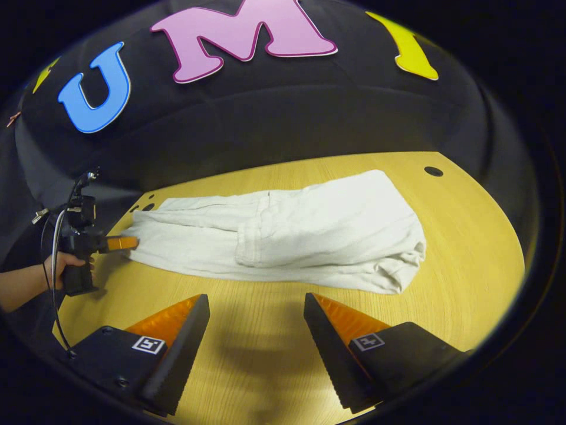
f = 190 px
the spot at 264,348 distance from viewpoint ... 17.6 cm
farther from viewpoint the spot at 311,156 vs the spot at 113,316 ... The spot at 311,156
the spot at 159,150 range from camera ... 44.5 cm
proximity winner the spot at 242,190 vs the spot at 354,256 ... The spot at 354,256
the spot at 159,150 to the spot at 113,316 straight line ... 51.8 cm
